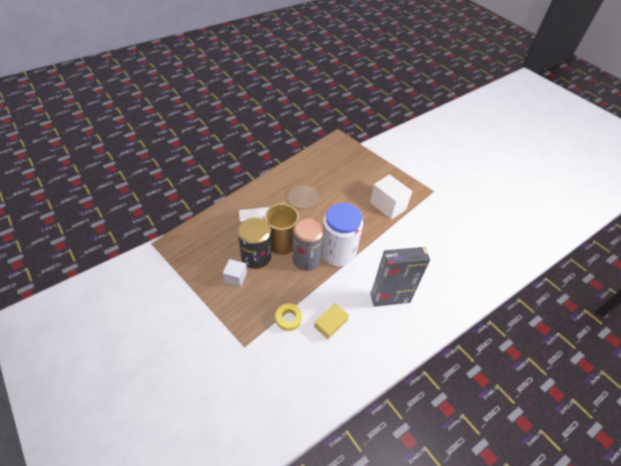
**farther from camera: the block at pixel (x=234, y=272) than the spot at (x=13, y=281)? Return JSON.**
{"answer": false}

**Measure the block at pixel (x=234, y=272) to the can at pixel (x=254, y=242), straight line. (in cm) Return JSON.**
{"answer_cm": 8.8}

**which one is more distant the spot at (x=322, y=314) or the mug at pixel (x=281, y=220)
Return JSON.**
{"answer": "mug at pixel (x=281, y=220)"}

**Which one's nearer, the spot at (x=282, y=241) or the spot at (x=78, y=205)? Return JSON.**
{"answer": "spot at (x=282, y=241)"}

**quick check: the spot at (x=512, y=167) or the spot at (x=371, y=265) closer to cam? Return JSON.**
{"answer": "spot at (x=371, y=265)"}

